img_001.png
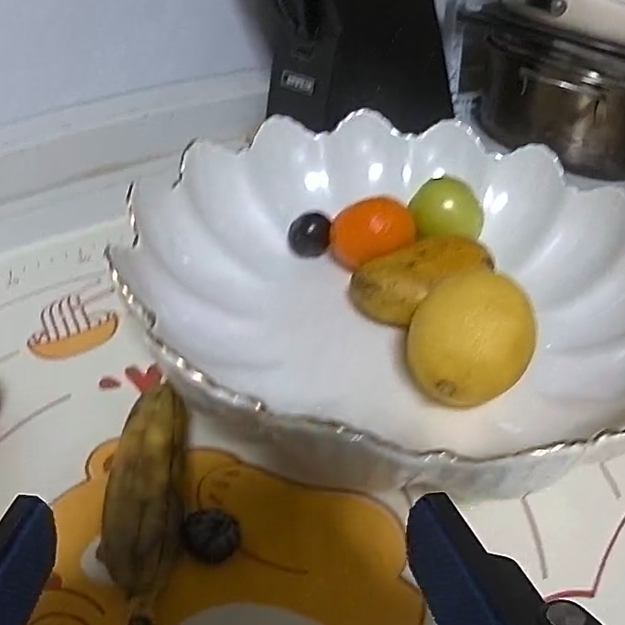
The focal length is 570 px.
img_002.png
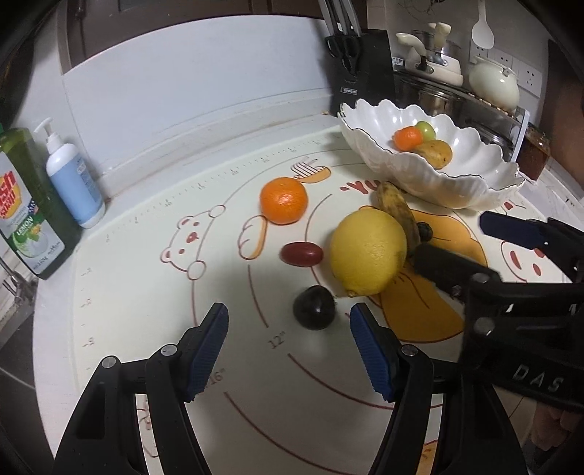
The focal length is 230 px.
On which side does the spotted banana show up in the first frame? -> left
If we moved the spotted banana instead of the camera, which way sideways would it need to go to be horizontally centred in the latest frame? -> left
